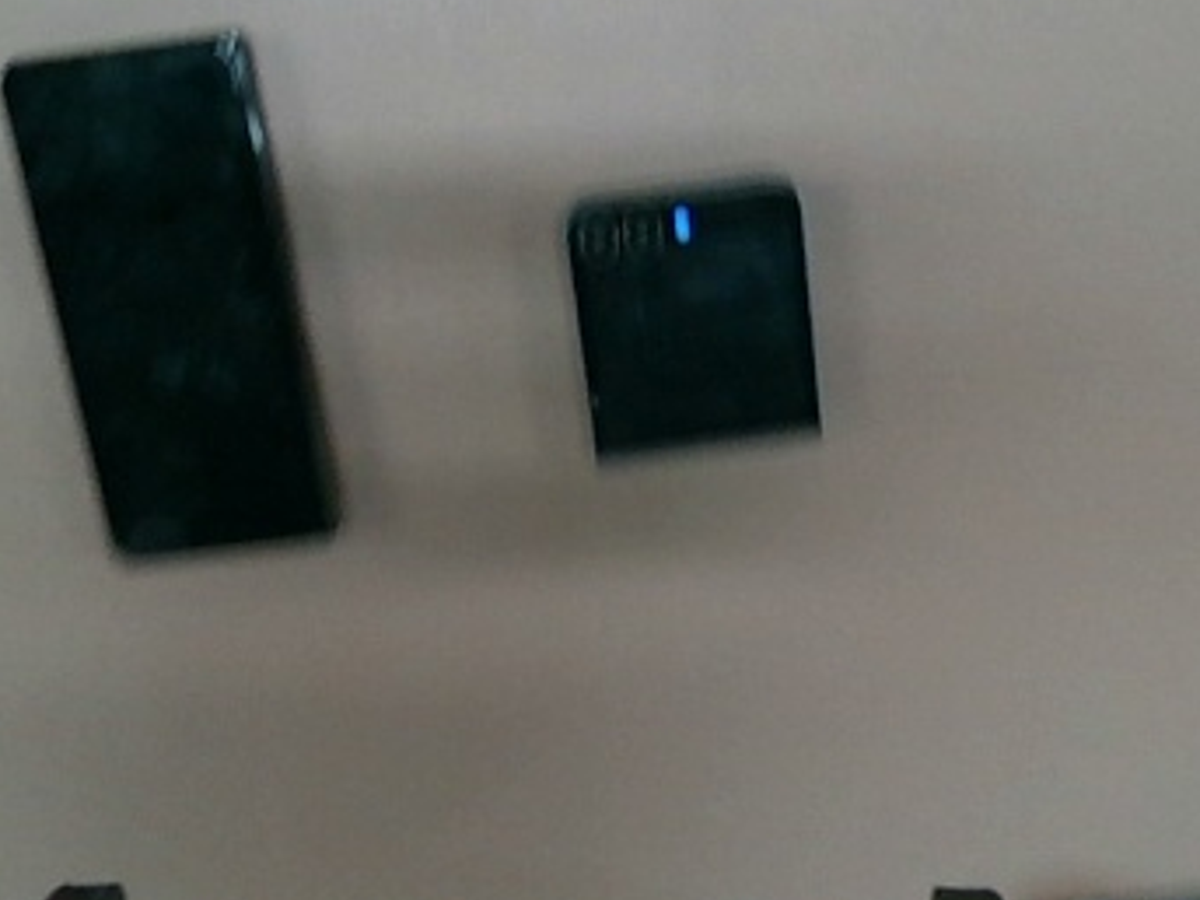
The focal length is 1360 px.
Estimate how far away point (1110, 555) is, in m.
0.46
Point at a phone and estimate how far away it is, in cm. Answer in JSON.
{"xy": [141, 145], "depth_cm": 38.9}
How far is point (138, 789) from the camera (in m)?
0.47
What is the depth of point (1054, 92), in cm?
40.7
